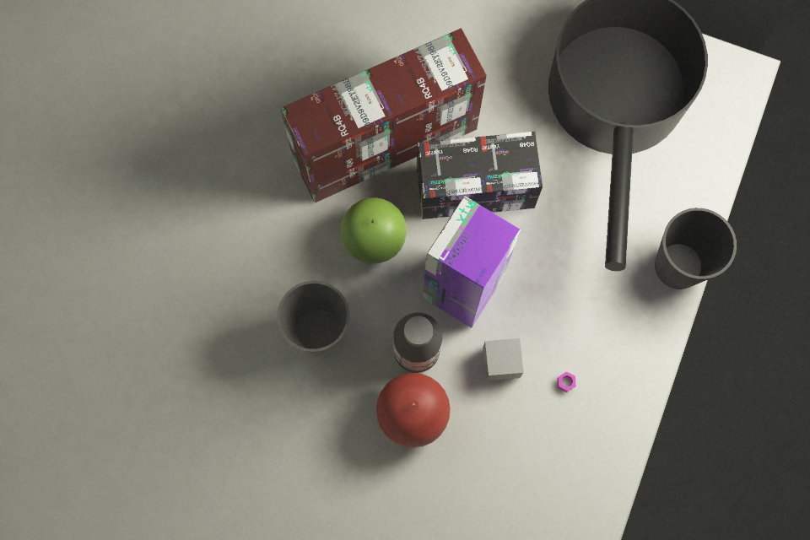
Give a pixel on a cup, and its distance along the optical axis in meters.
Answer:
(694, 248), 1.382 meters

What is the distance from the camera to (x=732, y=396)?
204.8cm

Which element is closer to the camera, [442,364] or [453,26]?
[442,364]

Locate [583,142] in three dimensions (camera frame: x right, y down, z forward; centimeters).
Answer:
(21.0, -15.0, 141.3)

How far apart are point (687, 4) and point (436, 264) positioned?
2.413 feet

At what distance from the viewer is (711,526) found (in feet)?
6.55

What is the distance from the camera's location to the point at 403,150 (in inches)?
54.02

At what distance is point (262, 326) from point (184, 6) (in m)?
0.41

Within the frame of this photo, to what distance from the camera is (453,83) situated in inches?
49.78

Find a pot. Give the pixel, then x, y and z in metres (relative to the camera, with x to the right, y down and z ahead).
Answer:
(627, 84), at (0.265, -0.221, 1.436)

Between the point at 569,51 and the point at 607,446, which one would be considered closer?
the point at 607,446

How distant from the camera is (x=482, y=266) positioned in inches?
46.40

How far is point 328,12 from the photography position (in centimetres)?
146.0

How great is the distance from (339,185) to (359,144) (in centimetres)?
10.5

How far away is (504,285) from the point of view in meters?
1.38

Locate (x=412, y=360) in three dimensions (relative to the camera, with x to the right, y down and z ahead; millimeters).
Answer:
(8, 97, 1281)

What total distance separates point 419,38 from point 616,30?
237mm

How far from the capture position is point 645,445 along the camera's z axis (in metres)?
1.33

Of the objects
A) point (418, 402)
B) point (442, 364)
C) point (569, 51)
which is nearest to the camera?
point (418, 402)
